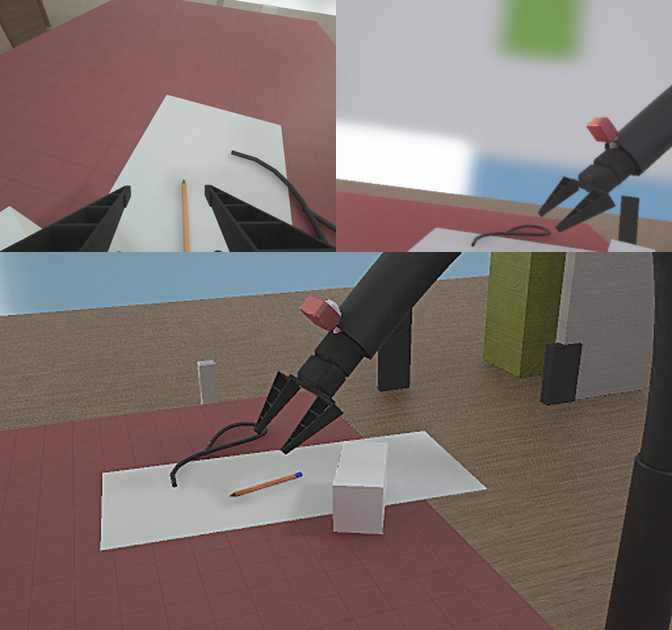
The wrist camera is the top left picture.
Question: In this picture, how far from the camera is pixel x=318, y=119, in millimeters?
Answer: Estimated at 355 millimeters.

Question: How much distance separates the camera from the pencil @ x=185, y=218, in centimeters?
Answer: About 21.0 centimeters.

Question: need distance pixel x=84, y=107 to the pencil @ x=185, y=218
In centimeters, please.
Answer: It comes to 24.8 centimeters.

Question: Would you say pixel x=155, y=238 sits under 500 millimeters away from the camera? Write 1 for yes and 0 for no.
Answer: 1

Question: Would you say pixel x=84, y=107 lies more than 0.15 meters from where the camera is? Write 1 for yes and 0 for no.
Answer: 1

